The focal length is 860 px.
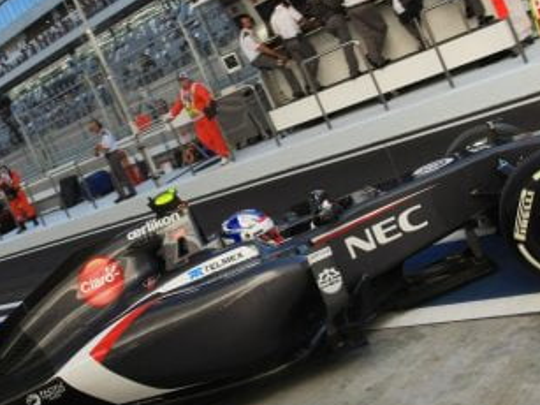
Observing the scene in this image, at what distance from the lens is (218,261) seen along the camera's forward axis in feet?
16.4

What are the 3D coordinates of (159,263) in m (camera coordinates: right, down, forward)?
(-0.67, 0.37, 5.21)

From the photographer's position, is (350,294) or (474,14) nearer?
(350,294)

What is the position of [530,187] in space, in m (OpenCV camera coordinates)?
(1.30, -0.07, 4.25)

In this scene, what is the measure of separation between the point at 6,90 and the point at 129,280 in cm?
2125

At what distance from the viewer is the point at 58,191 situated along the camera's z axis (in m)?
21.5

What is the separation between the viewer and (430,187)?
4.87 metres

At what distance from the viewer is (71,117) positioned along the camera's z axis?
65.7 feet

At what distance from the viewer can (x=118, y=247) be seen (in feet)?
16.9

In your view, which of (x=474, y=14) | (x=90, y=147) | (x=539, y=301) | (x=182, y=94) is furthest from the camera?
(x=90, y=147)

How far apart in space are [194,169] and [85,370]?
12.1 metres

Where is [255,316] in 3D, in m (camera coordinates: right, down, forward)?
(-0.07, 0.60, 4.53)

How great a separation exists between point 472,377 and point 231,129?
12.9 metres

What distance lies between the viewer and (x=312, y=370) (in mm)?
4944

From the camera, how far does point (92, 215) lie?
17812 mm

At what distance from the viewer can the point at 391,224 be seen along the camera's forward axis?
4853mm

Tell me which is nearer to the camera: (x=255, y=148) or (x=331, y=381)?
(x=331, y=381)

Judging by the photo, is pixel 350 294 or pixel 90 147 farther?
pixel 90 147

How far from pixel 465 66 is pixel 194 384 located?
9.24m

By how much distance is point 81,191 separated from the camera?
21299 mm

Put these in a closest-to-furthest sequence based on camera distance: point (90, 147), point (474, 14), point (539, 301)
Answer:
1. point (539, 301)
2. point (474, 14)
3. point (90, 147)

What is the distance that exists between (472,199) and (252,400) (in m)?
1.69

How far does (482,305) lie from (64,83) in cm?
1649
